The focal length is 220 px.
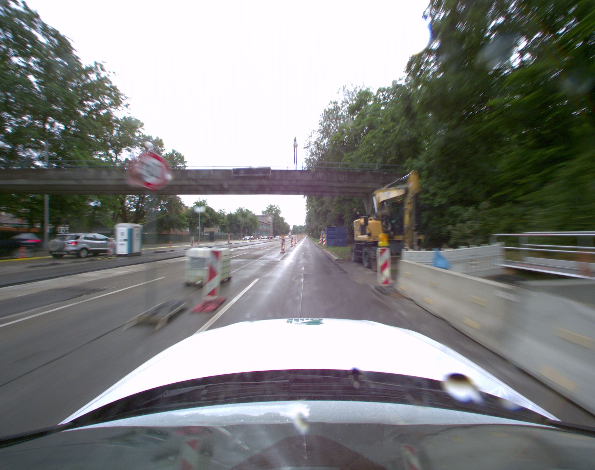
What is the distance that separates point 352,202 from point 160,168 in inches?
851

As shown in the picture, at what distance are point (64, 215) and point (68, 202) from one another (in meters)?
4.08

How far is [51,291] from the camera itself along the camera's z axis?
6.31m

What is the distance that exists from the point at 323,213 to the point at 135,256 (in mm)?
38803

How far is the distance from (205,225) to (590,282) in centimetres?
6383

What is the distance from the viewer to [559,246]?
21.1 feet

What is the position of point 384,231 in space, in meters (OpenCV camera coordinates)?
(4.15, -0.08, 11.12)

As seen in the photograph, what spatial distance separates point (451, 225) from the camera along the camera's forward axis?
1256 cm

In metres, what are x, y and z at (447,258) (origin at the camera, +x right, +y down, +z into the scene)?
(4.36, 0.75, 6.66)

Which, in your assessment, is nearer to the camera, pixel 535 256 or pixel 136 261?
pixel 535 256

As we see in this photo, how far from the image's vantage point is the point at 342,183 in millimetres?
14686

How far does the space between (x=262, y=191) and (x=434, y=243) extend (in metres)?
12.7

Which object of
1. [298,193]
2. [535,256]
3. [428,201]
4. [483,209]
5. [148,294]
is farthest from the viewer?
[298,193]

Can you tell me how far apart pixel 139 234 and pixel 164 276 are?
10.3 m

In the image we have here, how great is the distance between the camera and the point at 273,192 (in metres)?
16.8

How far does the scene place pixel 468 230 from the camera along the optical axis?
414 inches

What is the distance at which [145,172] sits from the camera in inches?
151

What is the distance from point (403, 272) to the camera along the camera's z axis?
5.88 metres

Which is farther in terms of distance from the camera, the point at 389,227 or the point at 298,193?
the point at 298,193

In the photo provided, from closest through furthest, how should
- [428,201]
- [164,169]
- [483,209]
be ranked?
[164,169] → [483,209] → [428,201]

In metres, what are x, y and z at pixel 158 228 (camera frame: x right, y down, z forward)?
(-25.69, -1.01, 40.05)

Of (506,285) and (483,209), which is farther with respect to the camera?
(483,209)

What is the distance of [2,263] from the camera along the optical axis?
12.0 meters
